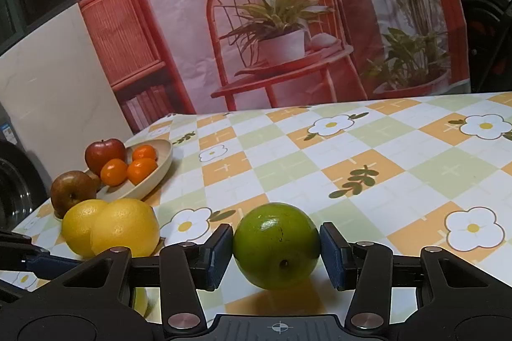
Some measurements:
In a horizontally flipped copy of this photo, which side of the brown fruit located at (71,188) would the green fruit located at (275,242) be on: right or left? left
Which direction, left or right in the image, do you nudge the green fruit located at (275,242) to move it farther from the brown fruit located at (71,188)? right
